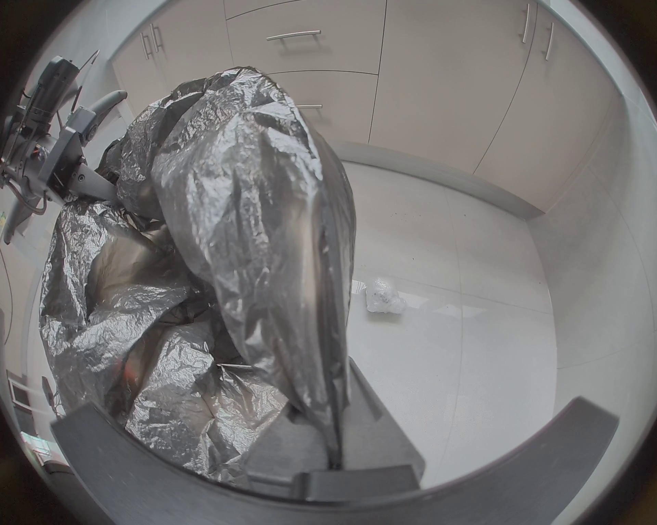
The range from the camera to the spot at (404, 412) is 264 mm.
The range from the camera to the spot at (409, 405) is 271 mm.
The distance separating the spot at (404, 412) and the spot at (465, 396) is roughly 150 mm.
